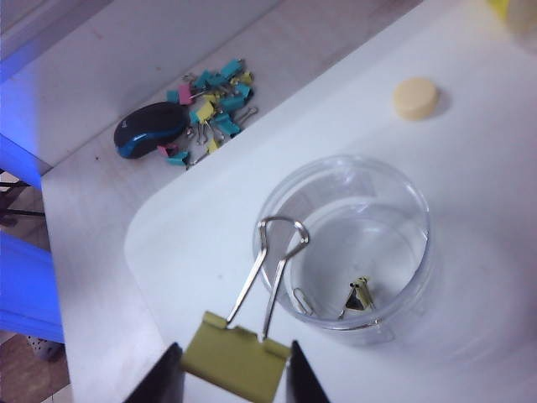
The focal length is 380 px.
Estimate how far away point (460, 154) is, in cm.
27.1
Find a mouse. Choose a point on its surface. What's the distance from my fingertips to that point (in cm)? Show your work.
Where the fingertips would meet: pixel (237, 348), depth ≈ 9.6 cm
Mouse: pixel (155, 125), depth ≈ 46.5 cm
Ahead = object depth − fingertip depth = 46.5 − 9.6 = 36.9 cm
Right of the fingertips ≈ -13.4 cm
Down from the fingertips ≈ -12.8 cm
Total distance = √(ahead² + right² + down²) = √(36.9² + (-13.4)² + (-12.8)²) = 41.3 cm
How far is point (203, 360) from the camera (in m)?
0.099
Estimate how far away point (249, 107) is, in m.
0.459
